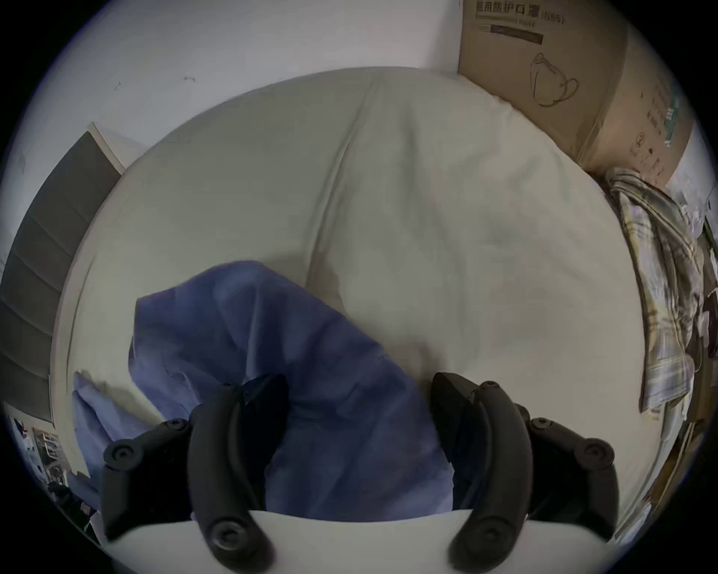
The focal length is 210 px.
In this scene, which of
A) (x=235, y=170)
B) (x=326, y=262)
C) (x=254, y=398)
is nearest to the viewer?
(x=254, y=398)

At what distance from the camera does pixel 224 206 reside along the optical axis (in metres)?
0.152

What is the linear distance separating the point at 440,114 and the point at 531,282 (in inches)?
9.77

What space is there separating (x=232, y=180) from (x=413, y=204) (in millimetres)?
173

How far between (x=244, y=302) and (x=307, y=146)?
0.549 feet

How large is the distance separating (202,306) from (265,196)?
0.097m

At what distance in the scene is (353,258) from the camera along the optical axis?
118 millimetres

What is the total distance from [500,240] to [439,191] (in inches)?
2.22

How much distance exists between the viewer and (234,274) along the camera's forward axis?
10.9 cm

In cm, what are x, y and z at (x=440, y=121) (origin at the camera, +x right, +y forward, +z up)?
(9.9, 19.5, 20.2)

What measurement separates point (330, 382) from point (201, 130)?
0.575 metres

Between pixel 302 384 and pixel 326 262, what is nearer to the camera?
pixel 302 384

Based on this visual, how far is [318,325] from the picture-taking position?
0.332ft

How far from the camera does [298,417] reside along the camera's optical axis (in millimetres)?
91

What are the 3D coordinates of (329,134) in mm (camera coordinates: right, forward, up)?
(-32, 188, 164)

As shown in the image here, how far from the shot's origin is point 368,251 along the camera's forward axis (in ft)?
0.392

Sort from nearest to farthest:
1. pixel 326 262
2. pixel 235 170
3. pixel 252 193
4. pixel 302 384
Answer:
pixel 302 384
pixel 326 262
pixel 252 193
pixel 235 170

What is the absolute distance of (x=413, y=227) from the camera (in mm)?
125

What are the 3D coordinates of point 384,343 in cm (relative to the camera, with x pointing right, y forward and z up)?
(1.2, 9.7, -2.6)

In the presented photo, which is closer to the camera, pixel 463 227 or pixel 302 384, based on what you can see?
pixel 302 384

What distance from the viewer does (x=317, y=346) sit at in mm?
99

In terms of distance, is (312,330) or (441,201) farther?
(441,201)

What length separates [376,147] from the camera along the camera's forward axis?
0.553 feet
